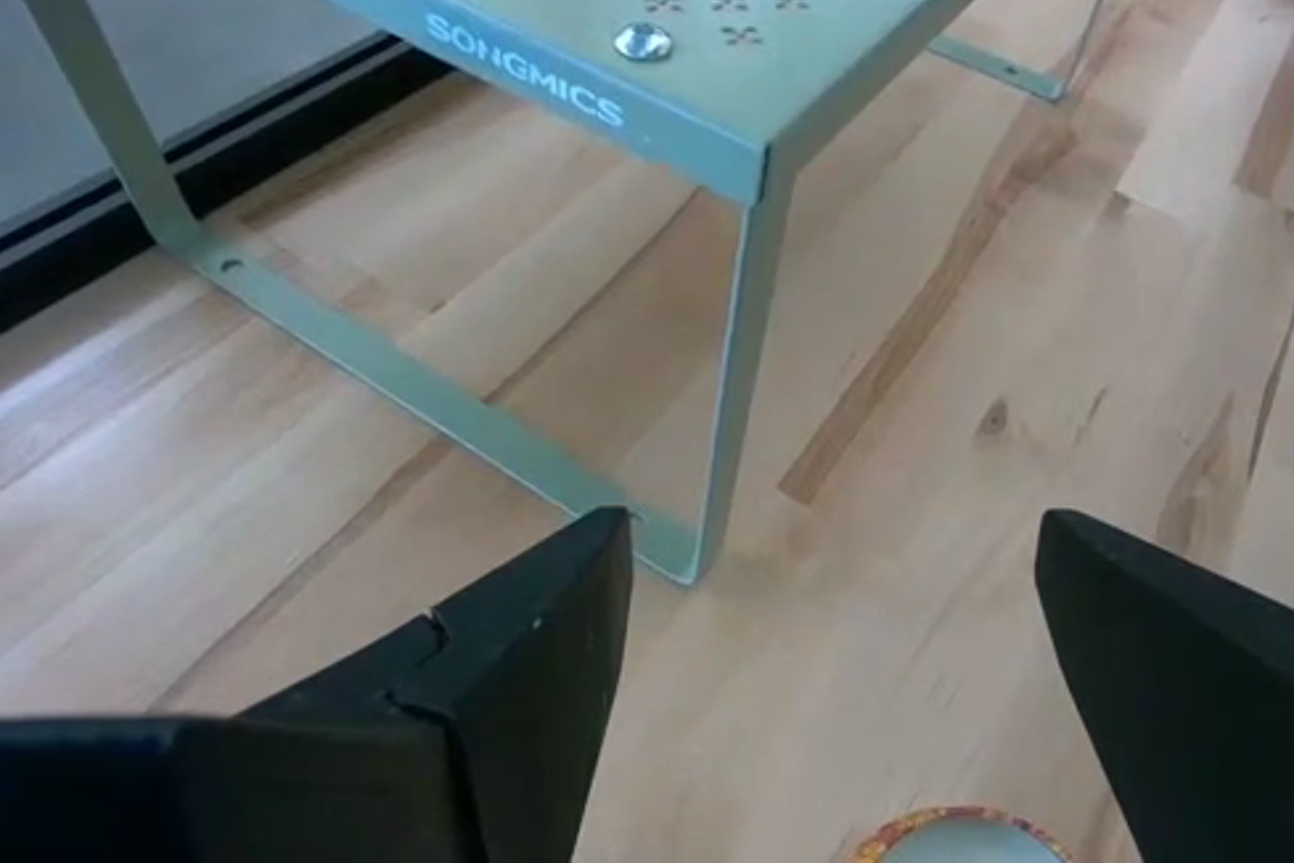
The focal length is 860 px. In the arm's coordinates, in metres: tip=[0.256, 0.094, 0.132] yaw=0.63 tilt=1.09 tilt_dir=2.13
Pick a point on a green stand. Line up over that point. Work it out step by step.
Green stand: at (699, 70)
Spot straight below the gripper: (731, 837)
Error right in the image ≈ -0.024 m
Error up in the image ≈ 0.067 m
Image right, in the arm's axes = (cos(yaw), sin(yaw)) = (cos(0.63), sin(0.63)) = (0.808, 0.589)
Image up, in the arm's axes = (-sin(yaw), cos(yaw)) = (-0.589, 0.808)
Move = error right * image right + error up * image up = -0.024 * (0.808, 0.589) + 0.067 * (-0.589, 0.808) = (-0.059, 0.040) m
Target = tip + move = (0.256, 0.094) + (-0.059, 0.040) = (0.197, 0.134) m
Distance to move = sqrt((-0.059)^2 + 0.040^2) = 0.071 m
Lined up already (within 0.02 m)? 0.071 >= 0.02, so no
